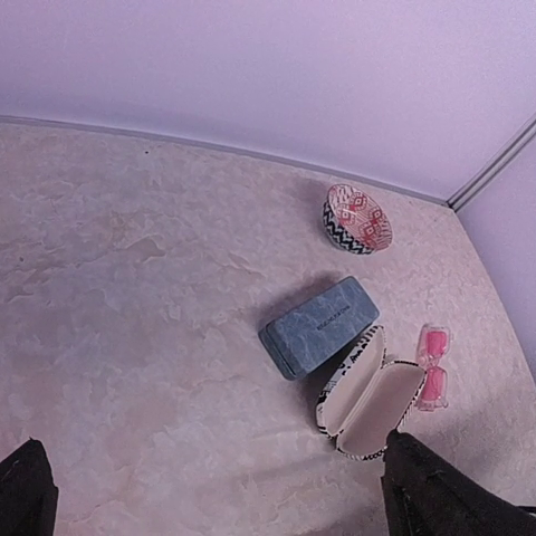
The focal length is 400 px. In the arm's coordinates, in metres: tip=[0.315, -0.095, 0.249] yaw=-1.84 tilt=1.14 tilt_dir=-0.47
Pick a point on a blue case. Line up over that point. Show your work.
Blue case: at (303, 340)
Where the gripper would land: (102, 498)
Offset right in the picture ~ 0.185 m
Offset up in the picture ~ 0.161 m
Picture right, in the arm's axes = (cos(yaw), sin(yaw)) = (cos(-1.84), sin(-1.84)) = (-0.266, -0.964)
Picture up, in the arm's axes = (-sin(yaw), cos(yaw)) = (0.964, -0.266)
Move = offset right * picture right + offset up * picture up = 0.185 * (-0.266, -0.964) + 0.161 * (0.964, -0.266) = (0.106, -0.221) m
Goal = tip + move = (0.315, -0.095) + (0.106, -0.221) = (0.421, -0.316) m
Distance to move = sqrt(0.106**2 + (-0.221)**2) = 0.245 m
Lined up already (within 0.02 m)? 0.245 >= 0.02, so no
